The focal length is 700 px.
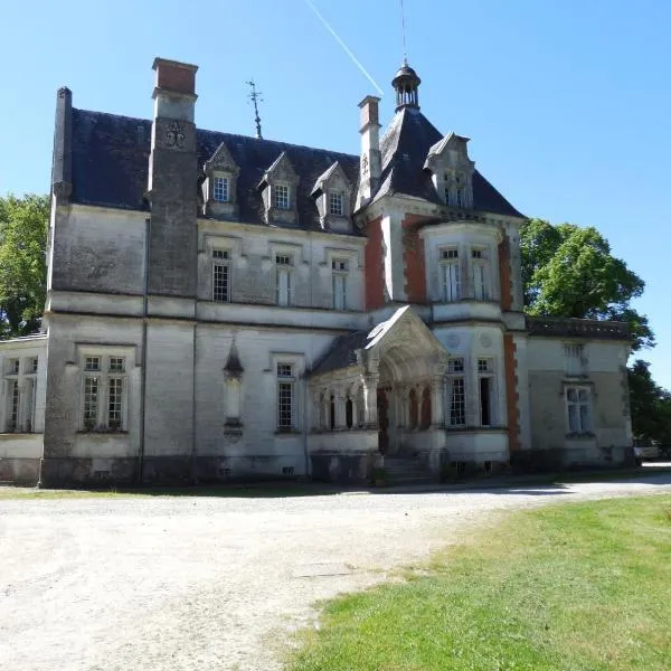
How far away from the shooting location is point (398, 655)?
5.71 meters

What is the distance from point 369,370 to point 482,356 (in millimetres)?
5748

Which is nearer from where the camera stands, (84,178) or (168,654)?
(168,654)

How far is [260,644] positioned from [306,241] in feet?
79.3

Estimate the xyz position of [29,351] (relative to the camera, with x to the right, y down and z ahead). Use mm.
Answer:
(-11134, 590, 25531)

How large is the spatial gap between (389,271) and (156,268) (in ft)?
29.5

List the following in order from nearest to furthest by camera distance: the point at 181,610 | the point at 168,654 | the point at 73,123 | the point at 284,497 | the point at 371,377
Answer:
1. the point at 168,654
2. the point at 181,610
3. the point at 284,497
4. the point at 371,377
5. the point at 73,123

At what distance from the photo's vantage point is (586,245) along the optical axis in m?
42.5

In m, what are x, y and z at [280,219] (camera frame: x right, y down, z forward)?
(-2.29, -4.80, 29.06)

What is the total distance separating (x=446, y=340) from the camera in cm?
2728

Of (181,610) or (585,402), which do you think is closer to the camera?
(181,610)

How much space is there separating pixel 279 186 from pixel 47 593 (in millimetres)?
23566

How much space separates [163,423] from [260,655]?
20474mm

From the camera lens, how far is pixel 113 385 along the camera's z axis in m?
25.3

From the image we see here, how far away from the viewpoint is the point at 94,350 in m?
25.0

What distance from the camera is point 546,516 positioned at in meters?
13.8

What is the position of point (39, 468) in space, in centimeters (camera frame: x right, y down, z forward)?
(-1023, 458, 2427)

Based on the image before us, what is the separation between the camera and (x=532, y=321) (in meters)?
31.3

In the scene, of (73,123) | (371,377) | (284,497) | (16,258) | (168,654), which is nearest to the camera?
(168,654)

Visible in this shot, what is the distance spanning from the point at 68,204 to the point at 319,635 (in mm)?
22468

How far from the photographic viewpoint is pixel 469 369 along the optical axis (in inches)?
1057

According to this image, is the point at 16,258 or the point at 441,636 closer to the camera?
the point at 441,636

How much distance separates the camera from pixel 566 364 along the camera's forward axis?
3177 centimetres
